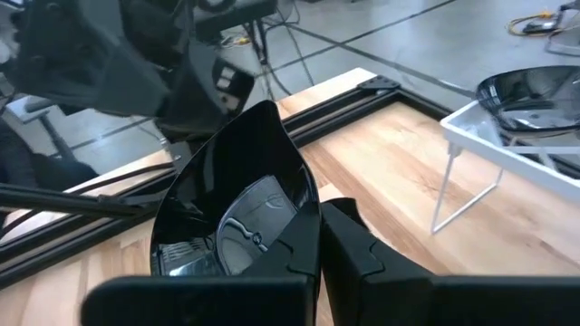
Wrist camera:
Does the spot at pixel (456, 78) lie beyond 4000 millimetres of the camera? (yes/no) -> No.
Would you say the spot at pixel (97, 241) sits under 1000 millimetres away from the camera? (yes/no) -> Yes.
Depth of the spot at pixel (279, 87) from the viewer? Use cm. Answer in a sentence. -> From the lens, the spot at pixel (279, 87) is about 245.2 centimetres away.
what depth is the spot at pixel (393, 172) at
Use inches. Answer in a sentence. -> Relative to the camera, the spot at pixel (393, 172) sits at a depth of 16.7 inches.
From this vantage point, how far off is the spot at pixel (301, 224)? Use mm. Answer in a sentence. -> Seen from the camera, the spot at pixel (301, 224) lies at a depth of 86 millimetres.
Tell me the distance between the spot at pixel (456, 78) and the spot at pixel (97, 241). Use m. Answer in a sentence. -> The straight-line distance between the spot at pixel (456, 78) and the spot at pixel (97, 241) is 2.337 metres.
